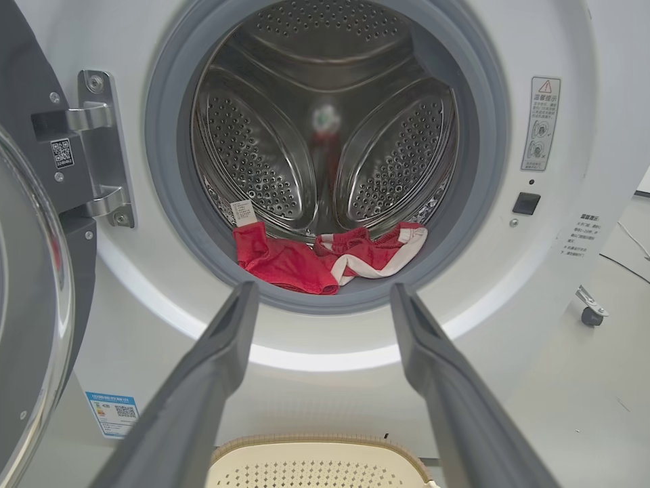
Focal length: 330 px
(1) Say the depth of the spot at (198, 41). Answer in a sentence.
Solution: The image puts the spot at (198, 41) at a depth of 25.2 cm.
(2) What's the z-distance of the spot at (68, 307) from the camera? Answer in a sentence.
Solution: Along the camera's viewing axis, the spot at (68, 307) is 16.7 cm out.
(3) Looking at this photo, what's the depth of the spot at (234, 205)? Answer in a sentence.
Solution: Seen from the camera, the spot at (234, 205) lies at a depth of 39.5 cm.
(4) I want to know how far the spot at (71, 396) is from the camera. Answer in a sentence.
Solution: As far as I can tell, the spot at (71, 396) is 53.5 cm from the camera.
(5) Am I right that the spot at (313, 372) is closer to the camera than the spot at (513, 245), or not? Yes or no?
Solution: No.
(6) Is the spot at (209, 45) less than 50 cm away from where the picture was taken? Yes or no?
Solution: Yes.
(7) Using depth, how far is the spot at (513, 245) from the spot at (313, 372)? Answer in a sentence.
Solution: As the crow flies, the spot at (513, 245) to the spot at (313, 372) is 26.2 cm.
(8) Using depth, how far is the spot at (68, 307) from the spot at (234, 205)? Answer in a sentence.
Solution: The straight-line distance between the spot at (68, 307) and the spot at (234, 205) is 24.2 cm.
